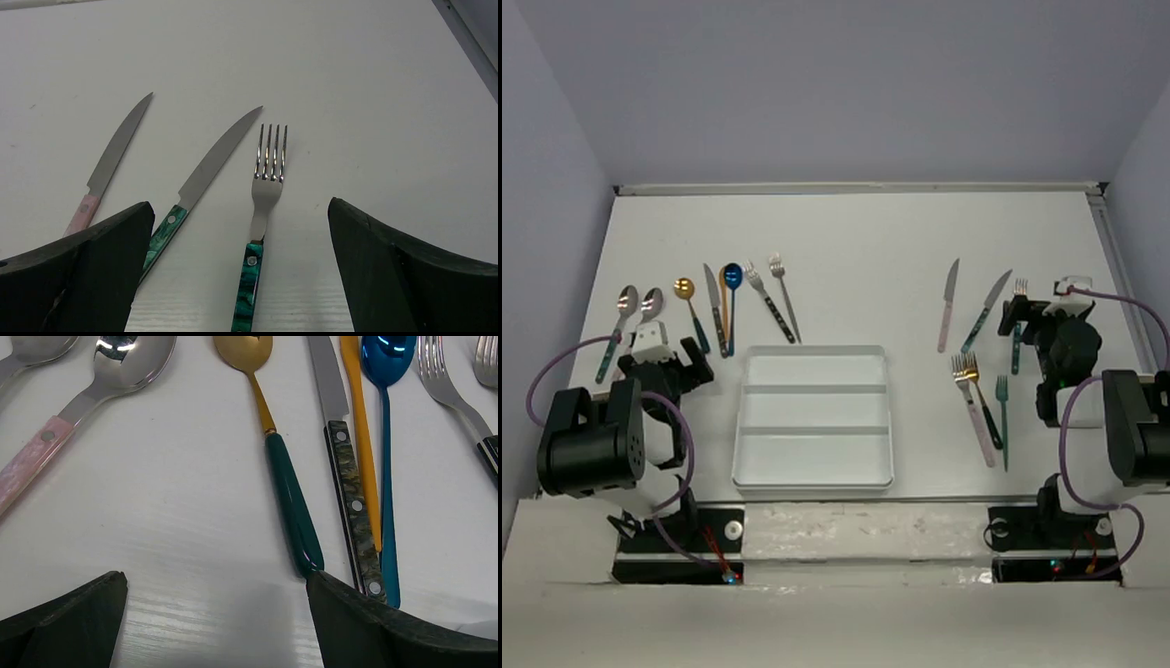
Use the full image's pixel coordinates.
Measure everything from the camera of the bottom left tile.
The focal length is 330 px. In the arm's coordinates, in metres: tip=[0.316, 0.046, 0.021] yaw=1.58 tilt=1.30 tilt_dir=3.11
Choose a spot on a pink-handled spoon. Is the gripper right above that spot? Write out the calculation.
Pink-handled spoon: pixel (42, 461)
Spot straight below the gripper: (213, 586)
Gap right in the image ≈ -0.086 m
Gap up in the image ≈ 0.057 m
Image right, in the arm's axes = (cos(yaw), sin(yaw)) = (cos(1.58), sin(1.58)) = (-0.009, 1.000)
Image up, in the arm's axes = (-sin(yaw), cos(yaw)) = (-1.000, -0.009)
Move = gap right * image right + gap up * image up = -0.086 * (-0.009, 1.000) + 0.057 * (-1.000, -0.009) = (-0.056, -0.087) m
Goal = tip + move = (0.316, 0.046) + (-0.056, -0.087) = (0.260, -0.041) m
Length of the move = sqrt((-0.056)^2 + (-0.087)^2) = 0.103 m
Lined up (within 0.02 m)? 0.103 >= 0.02, so no
